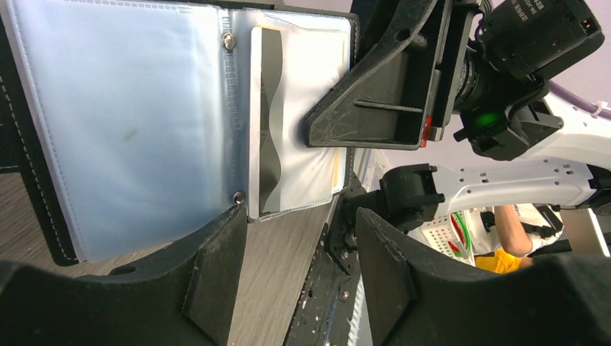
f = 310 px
hand lateral shift for the card holder near (126, 112) (centimetres) = 6.2 left
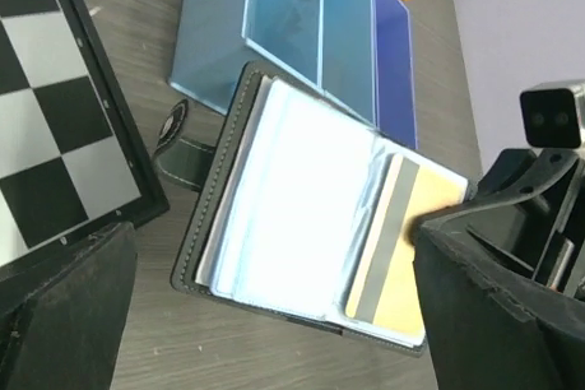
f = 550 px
hand lateral shift for the gold-orange credit card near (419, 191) (centimetres) = 7.5 right
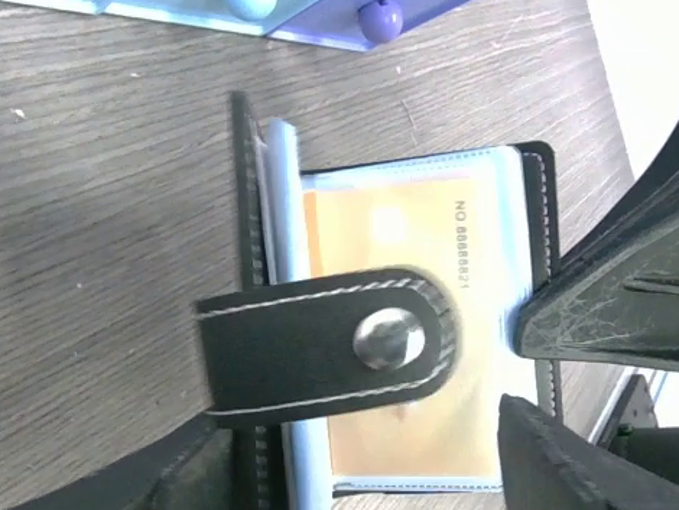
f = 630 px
hand lateral shift for the small black folding card holder near (288, 376) (centimetres) = 1.4 left
